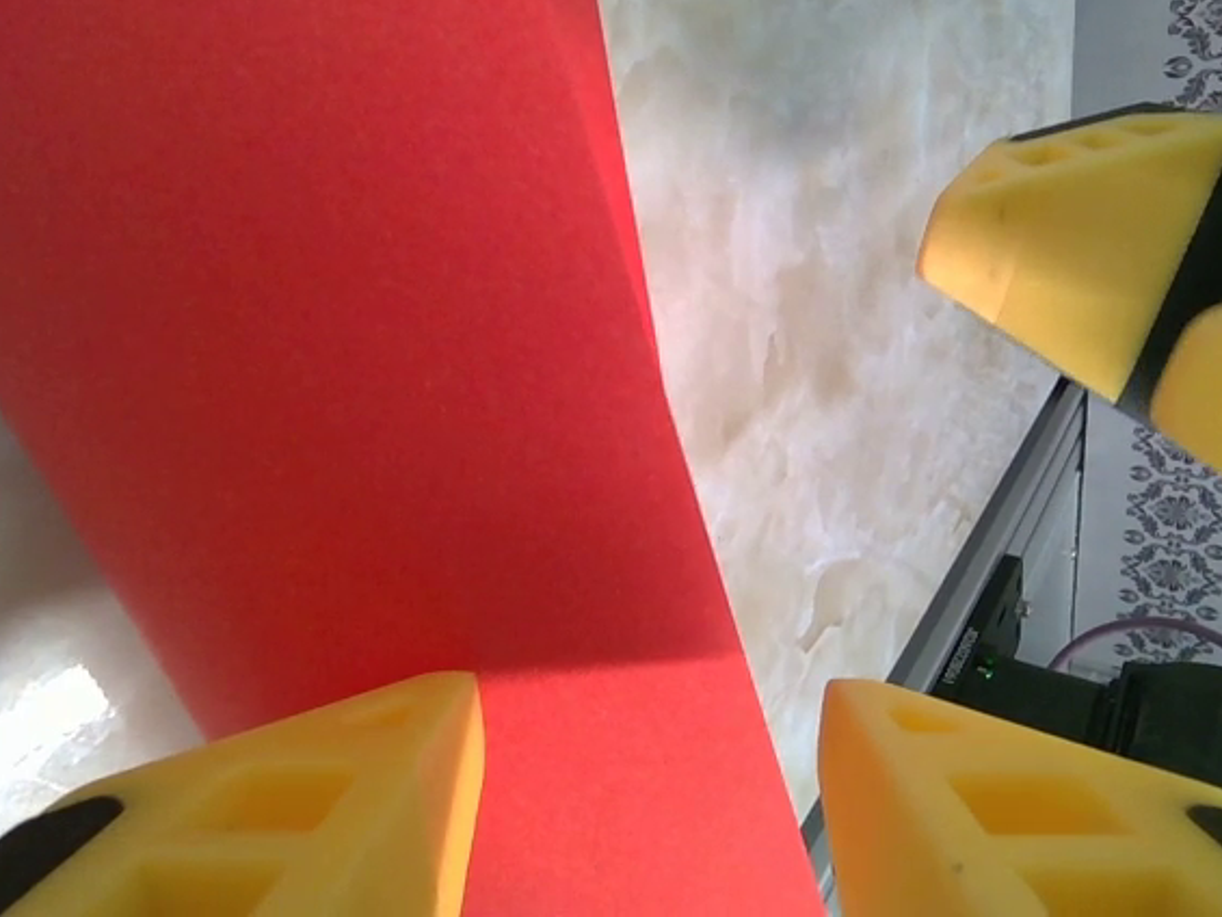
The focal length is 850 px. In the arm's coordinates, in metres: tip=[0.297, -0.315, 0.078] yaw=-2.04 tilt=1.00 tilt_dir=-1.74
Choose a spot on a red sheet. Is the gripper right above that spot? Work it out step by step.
Red sheet: at (306, 321)
Spot straight below the gripper: (578, 687)
Error right in the image: about -0.021 m
Error up in the image: about 0.043 m
Image right, in the arm's axes = (cos(yaw), sin(yaw)) = (cos(-2.04), sin(-2.04)) = (-0.452, -0.892)
Image up, in the arm's axes = (-sin(yaw), cos(yaw)) = (0.892, -0.452)
Move = error right * image right + error up * image up = -0.021 * (-0.452, -0.892) + 0.043 * (0.892, -0.452) = (0.048, -0.001) m
Goal = tip + move = (0.297, -0.315) + (0.048, -0.001) = (0.345, -0.316) m
Length of the move = sqrt(0.048^2 + (-0.001)^2) = 0.048 m
Lined up (within 0.02 m)? 0.048 >= 0.02, so no
